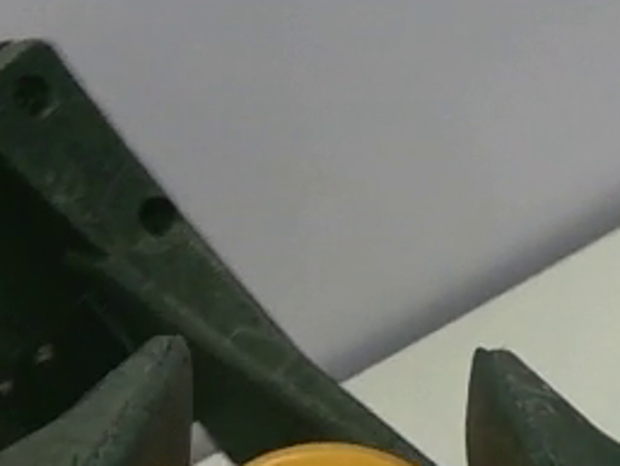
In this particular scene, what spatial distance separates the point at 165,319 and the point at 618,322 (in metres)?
0.680

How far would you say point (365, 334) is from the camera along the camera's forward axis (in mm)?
859

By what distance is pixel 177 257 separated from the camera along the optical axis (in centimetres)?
19.4

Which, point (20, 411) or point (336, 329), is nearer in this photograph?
point (20, 411)

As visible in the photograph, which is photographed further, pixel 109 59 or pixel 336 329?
pixel 336 329

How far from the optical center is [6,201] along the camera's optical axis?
7.95 inches

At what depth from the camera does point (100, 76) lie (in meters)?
0.660

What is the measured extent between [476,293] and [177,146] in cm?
30.8

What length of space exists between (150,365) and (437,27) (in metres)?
0.625

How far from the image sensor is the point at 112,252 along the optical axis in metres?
0.191

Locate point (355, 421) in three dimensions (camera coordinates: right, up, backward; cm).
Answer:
(0.8, -3.3, -18.1)

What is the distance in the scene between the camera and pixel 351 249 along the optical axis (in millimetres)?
805

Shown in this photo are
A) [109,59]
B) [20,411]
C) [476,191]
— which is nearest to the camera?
[20,411]

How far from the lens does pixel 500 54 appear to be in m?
0.759

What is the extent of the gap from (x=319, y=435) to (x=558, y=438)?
0.272ft

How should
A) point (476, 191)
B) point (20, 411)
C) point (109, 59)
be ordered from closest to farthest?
1. point (20, 411)
2. point (109, 59)
3. point (476, 191)

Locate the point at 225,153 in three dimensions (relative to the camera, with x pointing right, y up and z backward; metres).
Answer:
(-0.057, 0.054, -0.722)

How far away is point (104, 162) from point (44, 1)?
460mm

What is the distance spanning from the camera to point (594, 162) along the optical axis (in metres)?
0.848

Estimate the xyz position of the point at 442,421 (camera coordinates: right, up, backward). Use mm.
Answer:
(102, -144, -801)

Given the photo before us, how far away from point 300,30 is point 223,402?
0.523 metres

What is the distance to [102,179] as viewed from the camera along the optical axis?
0.195 meters
